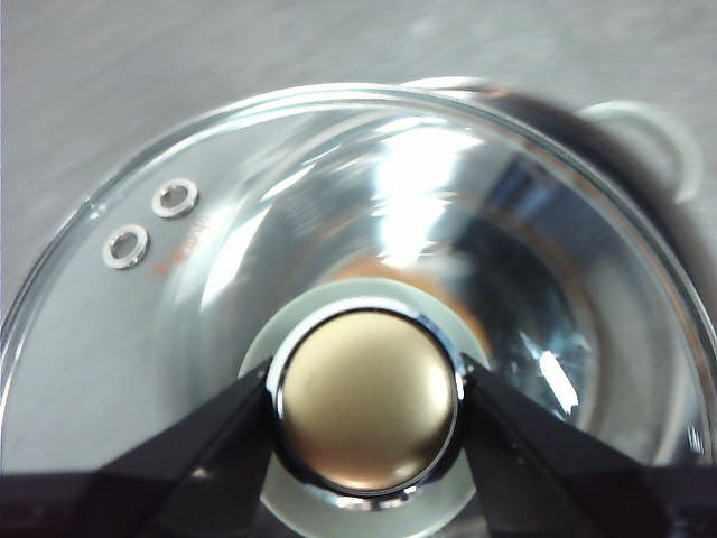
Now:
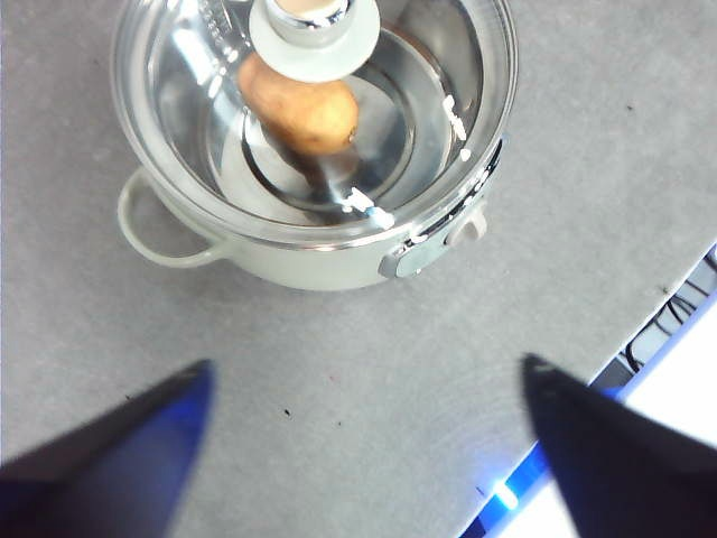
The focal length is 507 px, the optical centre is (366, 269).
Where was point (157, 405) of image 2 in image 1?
on the gripper
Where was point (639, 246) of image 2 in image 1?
out of view
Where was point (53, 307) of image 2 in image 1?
hidden
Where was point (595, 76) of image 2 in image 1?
out of view
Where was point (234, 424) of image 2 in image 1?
out of view
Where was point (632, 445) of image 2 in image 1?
on the gripper
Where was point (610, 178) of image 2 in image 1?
out of view
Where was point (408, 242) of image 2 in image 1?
out of view
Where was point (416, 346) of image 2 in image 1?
out of view
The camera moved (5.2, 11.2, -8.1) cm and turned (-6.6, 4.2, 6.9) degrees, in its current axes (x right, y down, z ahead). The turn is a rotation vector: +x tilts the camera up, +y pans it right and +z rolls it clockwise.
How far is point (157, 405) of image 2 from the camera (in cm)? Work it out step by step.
Match in image 1: it moves with the camera, so can't triangulate
Depth ≈ 8.9 cm
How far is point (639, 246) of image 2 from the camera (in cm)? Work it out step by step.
Match in image 1: out of view, so can't triangulate
Depth ≈ 43.1 cm
